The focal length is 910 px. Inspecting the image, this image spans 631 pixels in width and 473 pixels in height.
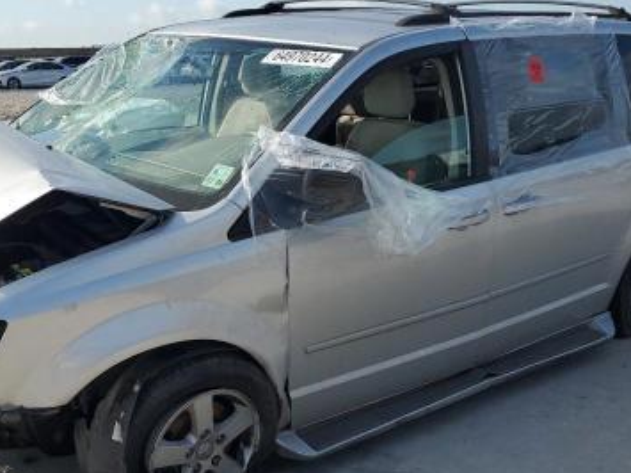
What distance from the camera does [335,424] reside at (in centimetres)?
384

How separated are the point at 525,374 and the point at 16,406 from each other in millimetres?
2696

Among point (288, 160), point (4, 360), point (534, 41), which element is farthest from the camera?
point (534, 41)

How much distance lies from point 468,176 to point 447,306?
59cm

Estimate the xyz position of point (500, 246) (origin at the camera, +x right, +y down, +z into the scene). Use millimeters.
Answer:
(851, 46, 4264)

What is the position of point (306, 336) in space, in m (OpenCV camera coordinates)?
(-0.04, 0.40, 3.59)

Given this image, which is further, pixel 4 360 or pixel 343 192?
pixel 343 192

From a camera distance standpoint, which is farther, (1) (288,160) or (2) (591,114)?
(2) (591,114)

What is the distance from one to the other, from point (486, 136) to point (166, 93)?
4.91ft

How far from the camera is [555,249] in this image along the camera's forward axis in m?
4.62

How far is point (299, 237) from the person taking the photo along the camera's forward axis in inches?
137

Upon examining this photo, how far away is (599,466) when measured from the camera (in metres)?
3.98

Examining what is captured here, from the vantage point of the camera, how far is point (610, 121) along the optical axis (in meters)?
4.96

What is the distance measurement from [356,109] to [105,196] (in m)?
1.22

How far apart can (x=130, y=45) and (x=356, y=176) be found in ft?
6.16

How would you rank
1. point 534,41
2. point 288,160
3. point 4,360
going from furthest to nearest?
point 534,41
point 288,160
point 4,360

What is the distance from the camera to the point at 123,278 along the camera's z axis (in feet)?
10.1

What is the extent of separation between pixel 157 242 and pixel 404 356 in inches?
53.9

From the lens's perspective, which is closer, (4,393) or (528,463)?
(4,393)

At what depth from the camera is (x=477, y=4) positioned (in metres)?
5.03

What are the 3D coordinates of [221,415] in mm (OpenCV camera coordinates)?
(-365, 691, 3476)

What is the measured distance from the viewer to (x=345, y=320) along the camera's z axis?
12.2ft

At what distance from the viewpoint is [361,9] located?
4.90m
